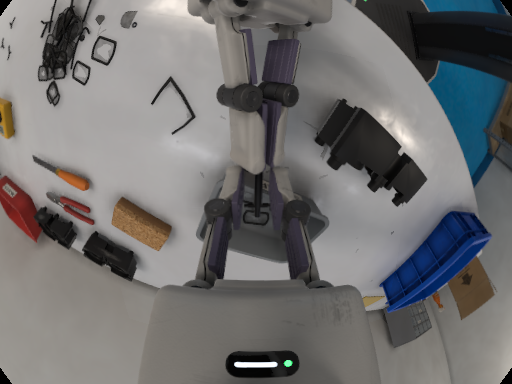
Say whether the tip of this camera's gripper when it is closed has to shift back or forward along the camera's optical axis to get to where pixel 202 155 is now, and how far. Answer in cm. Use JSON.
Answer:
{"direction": "forward", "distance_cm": 9.3}

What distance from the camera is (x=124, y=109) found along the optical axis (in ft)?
0.601

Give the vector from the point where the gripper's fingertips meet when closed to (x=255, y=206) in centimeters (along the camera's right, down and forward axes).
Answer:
(-0.1, 1.3, 1.4)

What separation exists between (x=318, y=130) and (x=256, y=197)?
4.26 inches

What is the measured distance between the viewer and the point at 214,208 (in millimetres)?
99

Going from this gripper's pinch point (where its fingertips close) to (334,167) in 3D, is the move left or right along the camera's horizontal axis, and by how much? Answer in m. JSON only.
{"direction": "right", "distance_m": 0.066}

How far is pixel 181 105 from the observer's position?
0.189 m

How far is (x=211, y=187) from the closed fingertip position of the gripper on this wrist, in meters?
0.140

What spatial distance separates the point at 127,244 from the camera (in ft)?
1.178

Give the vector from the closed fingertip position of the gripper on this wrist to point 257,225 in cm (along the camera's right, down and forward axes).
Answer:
(0.2, 5.7, 16.8)

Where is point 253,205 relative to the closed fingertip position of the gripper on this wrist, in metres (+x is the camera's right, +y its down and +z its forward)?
(-0.003, 0.012, 0.015)

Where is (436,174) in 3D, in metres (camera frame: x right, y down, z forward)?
(0.351, -0.034, 0.242)

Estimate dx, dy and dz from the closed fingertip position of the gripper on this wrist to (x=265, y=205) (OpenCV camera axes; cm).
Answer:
(0.7, 1.2, 1.5)

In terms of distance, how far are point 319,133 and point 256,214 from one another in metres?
0.097

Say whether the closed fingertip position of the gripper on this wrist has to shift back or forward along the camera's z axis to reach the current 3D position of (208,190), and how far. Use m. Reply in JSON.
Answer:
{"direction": "forward", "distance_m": 0.127}

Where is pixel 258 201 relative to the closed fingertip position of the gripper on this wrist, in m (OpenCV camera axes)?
(0.001, 0.009, 0.010)

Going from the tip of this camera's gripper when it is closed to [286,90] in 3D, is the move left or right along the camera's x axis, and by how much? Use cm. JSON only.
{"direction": "right", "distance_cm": 1.7}

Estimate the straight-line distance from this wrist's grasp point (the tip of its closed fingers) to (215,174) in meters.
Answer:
0.126

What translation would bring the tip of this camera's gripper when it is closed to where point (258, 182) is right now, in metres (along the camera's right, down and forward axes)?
(0.001, -0.005, -0.001)

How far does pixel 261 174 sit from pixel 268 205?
0.032 m
